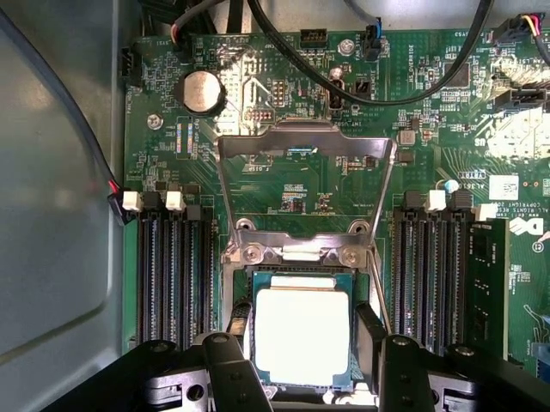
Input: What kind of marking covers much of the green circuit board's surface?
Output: Thin circuit traces and white printed lettering
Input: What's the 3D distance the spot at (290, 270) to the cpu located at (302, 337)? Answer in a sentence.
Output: In the real scene, the spot at (290, 270) and the cpu located at (302, 337) are separated by 1.2in, point to point.
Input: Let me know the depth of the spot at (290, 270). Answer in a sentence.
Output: The spot at (290, 270) is at a depth of 6.3in.
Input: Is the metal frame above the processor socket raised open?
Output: Yes, it's raised
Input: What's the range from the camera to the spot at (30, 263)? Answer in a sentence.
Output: From where the picture was taken, the spot at (30, 263) is about 4.6in away.
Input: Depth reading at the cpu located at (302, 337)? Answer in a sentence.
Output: In this image, the depth of the cpu located at (302, 337) is roughly 5.9in.
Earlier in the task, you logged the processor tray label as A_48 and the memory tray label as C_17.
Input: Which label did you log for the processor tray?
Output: A_48
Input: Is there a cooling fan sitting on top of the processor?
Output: No, it's uncovered
